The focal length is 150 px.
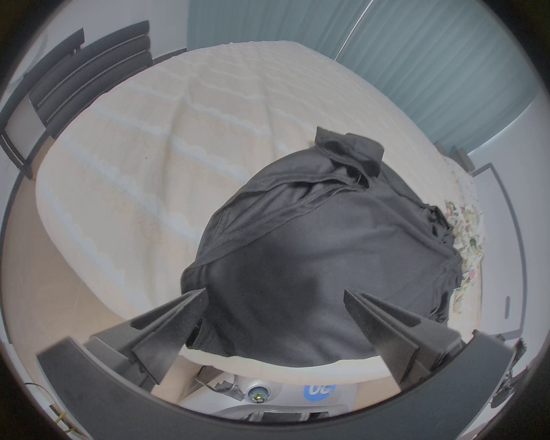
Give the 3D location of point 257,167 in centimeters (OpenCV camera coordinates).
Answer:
(-1.9, -5.8, 16.0)

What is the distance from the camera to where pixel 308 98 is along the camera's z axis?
0.26 meters

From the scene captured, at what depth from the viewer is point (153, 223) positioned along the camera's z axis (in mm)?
109

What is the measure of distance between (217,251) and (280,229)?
5.9cm

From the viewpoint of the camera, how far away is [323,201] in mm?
162

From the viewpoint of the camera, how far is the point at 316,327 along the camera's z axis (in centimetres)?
11.4

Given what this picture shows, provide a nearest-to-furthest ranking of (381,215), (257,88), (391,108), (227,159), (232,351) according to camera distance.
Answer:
(232,351) < (227,159) < (381,215) < (257,88) < (391,108)

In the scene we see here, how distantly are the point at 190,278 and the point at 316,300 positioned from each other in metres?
0.11

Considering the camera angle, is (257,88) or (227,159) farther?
(257,88)

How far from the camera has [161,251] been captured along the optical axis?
105mm

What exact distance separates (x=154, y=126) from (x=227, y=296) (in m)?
0.22

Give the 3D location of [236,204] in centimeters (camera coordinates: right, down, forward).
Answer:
(-3.4, -1.4, 13.5)

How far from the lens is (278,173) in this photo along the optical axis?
15.0 cm

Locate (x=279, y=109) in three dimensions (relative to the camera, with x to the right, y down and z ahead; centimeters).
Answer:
(0.9, -18.1, 21.2)

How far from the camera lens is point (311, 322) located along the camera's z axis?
4.52 inches

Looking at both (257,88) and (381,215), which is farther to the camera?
(257,88)

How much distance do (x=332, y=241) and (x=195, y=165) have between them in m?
0.17

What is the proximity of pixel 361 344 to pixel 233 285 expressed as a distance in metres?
0.15

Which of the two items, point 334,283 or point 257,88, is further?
point 257,88

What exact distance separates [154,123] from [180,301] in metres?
0.22

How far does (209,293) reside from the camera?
0.10 meters

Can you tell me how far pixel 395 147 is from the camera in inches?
12.54

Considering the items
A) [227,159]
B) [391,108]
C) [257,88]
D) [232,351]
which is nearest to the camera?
[232,351]
